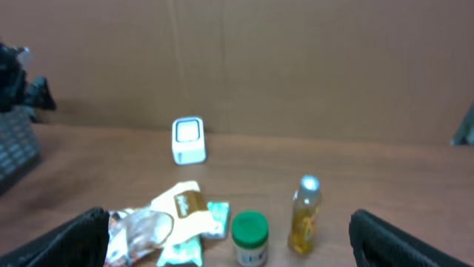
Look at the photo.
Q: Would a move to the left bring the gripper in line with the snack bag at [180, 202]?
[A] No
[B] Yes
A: B
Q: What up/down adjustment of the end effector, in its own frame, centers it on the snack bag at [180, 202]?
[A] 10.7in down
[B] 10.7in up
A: A
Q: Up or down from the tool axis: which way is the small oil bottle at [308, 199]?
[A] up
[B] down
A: B
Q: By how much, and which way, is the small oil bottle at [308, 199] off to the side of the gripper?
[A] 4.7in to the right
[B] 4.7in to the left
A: A
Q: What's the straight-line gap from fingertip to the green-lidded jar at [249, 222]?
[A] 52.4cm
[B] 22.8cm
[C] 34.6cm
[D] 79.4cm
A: C
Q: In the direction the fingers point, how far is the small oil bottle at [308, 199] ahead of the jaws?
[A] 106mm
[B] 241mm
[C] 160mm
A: B
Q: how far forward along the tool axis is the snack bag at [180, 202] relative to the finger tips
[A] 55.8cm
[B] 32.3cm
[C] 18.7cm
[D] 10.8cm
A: B
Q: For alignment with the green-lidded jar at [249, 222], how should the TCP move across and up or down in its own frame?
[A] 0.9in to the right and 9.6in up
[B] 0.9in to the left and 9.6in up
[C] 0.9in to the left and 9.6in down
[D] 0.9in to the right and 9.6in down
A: D
